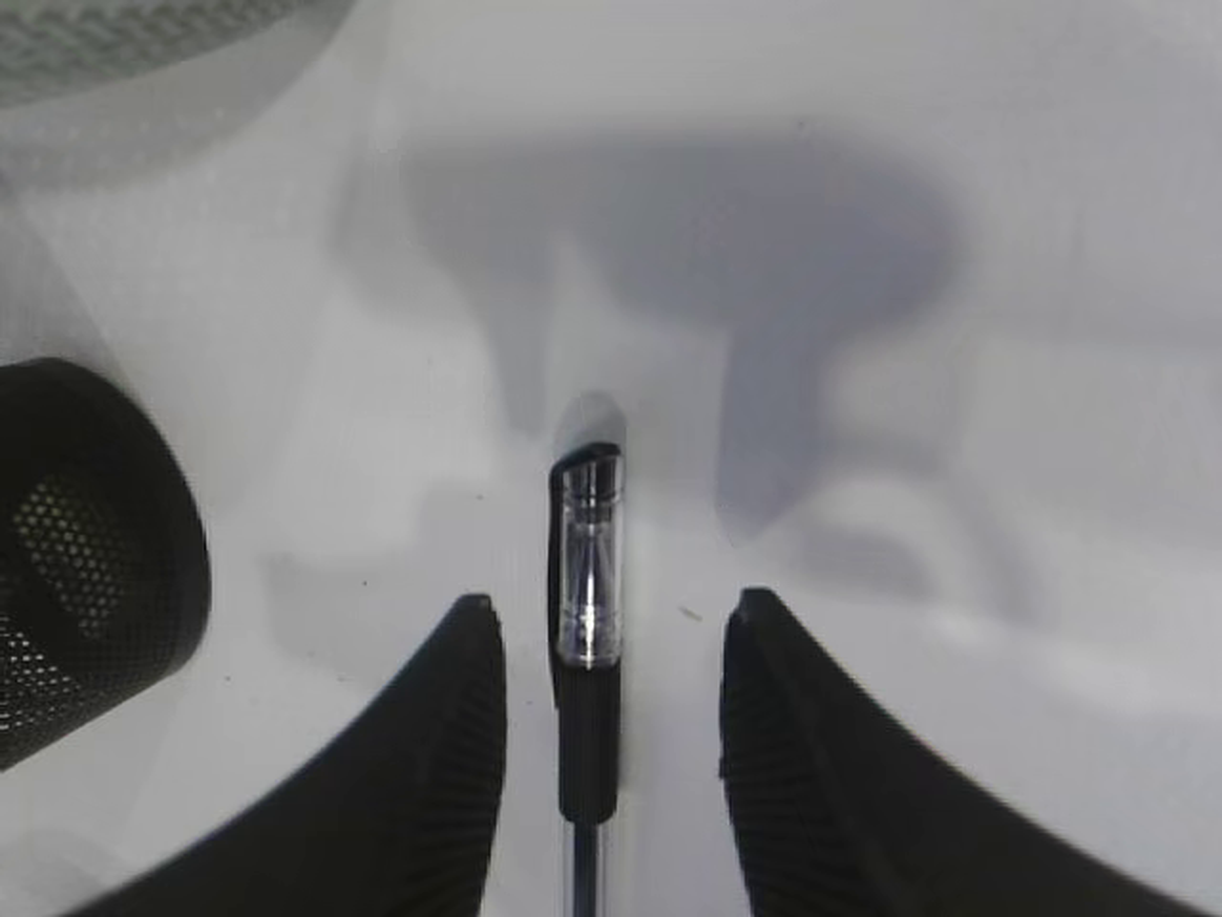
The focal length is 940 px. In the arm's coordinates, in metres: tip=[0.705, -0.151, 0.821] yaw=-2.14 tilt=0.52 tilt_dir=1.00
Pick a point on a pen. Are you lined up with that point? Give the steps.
Pen: pixel (587, 478)
Where the gripper would land: (694, 521)
Gap right in the picture ≈ -0.015 m
Gap up in the picture ≈ 0.007 m
Picture right, in the arm's axes = (cos(yaw), sin(yaw)) = (cos(-2.14), sin(-2.14)) = (-0.539, -0.842)
Picture up, in the arm's axes = (-sin(yaw), cos(yaw)) = (0.842, -0.539)
Move = gap right × picture right + gap up × picture up = -0.015 × (-0.539, -0.842) + 0.007 × (0.842, -0.539) = (0.014, 0.009) m
New position = tip + move = (0.705, -0.151) + (0.014, 0.009) = (0.719, -0.142) m
Distance to move = √(0.014² + 0.009²) = 0.017 m
Lined up (within 0.02 m)? 0.017 < 0.02, so yes
